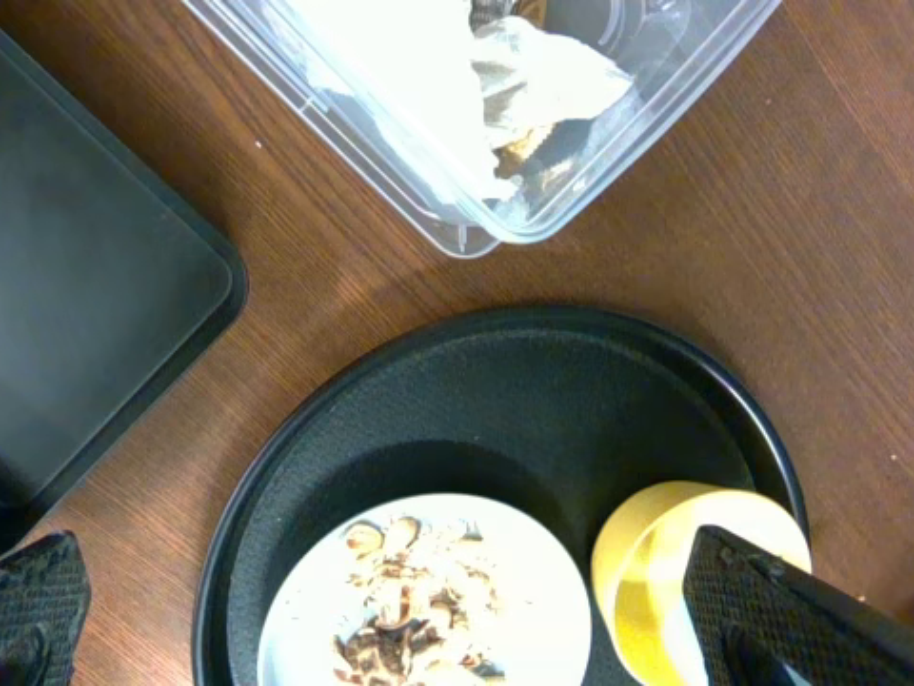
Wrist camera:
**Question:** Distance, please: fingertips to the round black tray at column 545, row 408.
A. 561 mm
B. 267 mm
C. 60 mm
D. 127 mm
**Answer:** B.

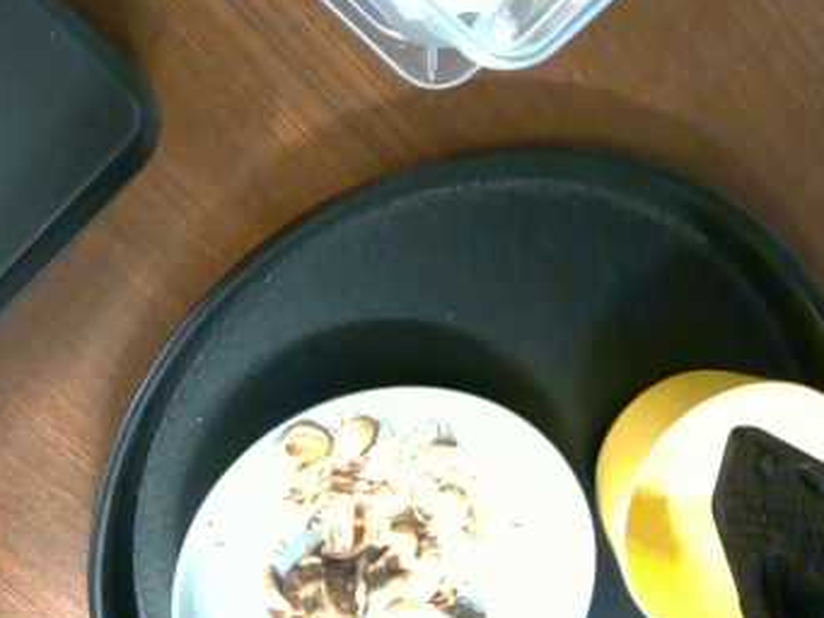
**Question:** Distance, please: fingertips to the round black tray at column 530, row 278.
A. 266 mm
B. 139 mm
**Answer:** A.

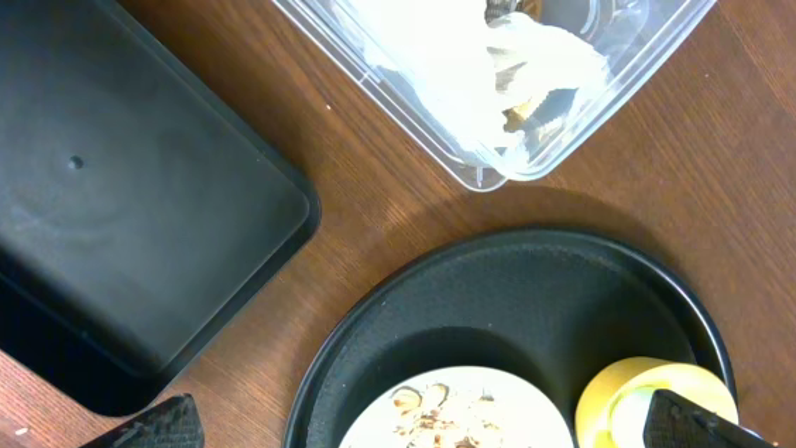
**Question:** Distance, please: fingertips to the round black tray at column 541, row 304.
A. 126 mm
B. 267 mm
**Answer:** B.

